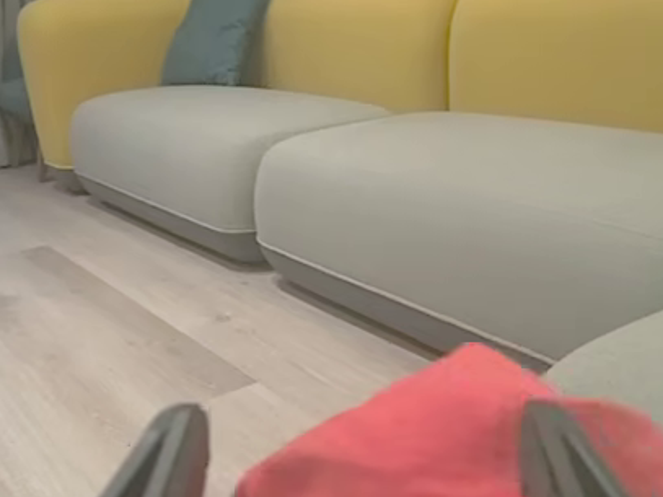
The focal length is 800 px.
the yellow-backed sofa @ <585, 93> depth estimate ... 1.79 metres
